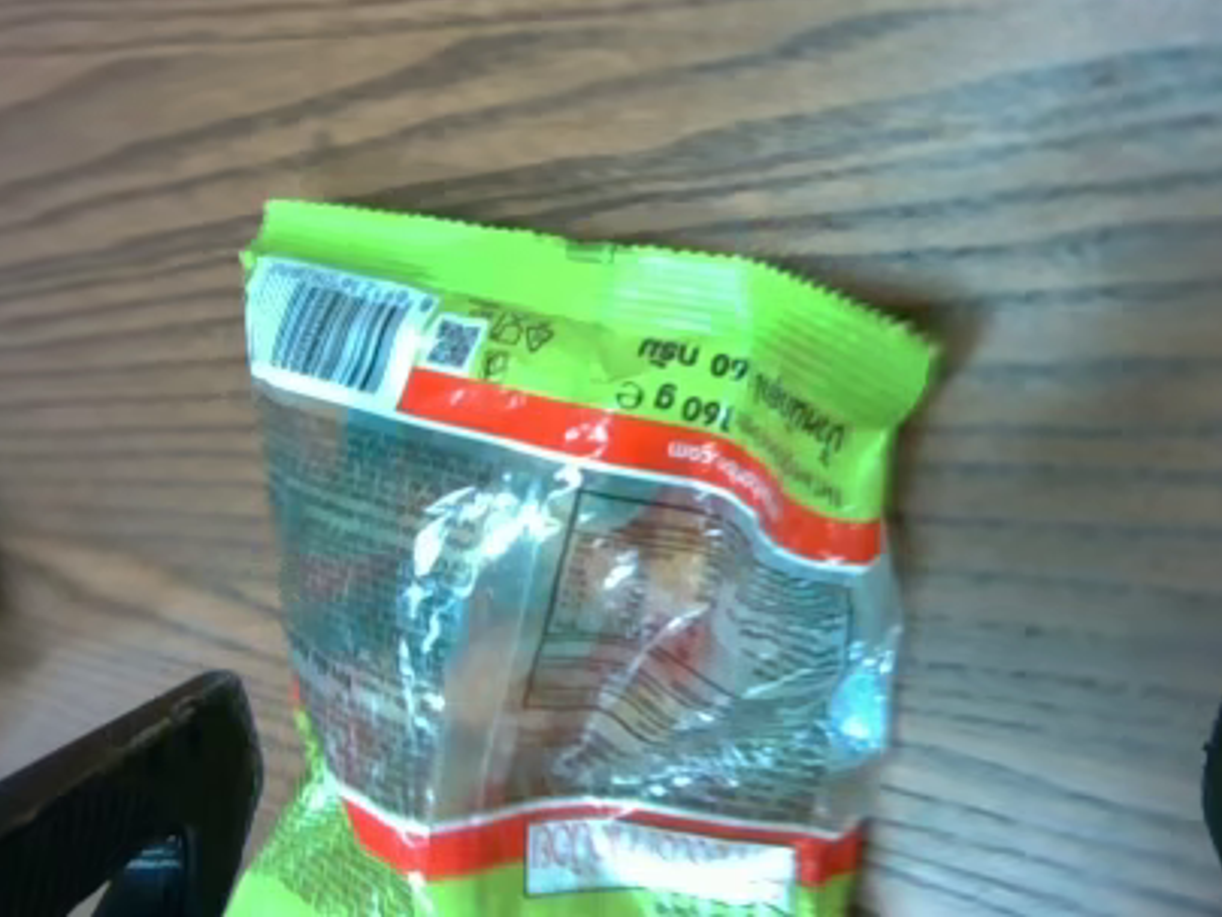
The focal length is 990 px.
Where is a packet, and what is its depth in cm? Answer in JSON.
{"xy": [576, 419], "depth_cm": 15.8}
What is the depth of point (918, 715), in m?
0.170
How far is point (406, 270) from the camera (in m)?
0.176
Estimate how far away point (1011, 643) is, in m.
0.162
